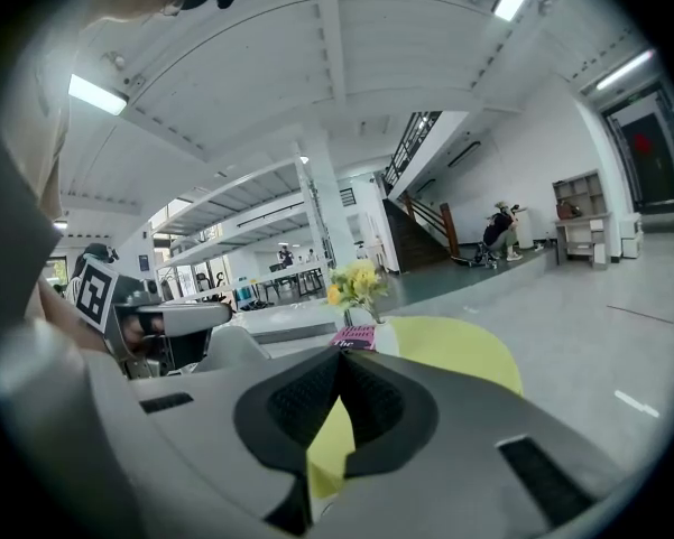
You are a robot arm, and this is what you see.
At what distance from the camera does the point at (x=450, y=229) appear? Around 3.45 m.
How far away does the flowers at (x=356, y=284) sit from the point where this was shot? Around 0.43 m.
What's the range from the camera to the point at (x=301, y=114)? Around 1.57 m.
Estimate how far from the lens the point at (x=322, y=331) is. Around 1.98 m.
I need to know: is the point at (x=492, y=247) nearer the camera than the point at (x=306, y=212) is? Answer yes or no. No.
What's the distance to the point at (x=311, y=336) from the camera position? Around 1.99 m.
Guess how far the point at (x=460, y=129) is from the lens. Around 2.05 m.
What's the spatial distance between the flowers at (x=356, y=284) and the point at (x=460, y=129)? Around 3.73 m.
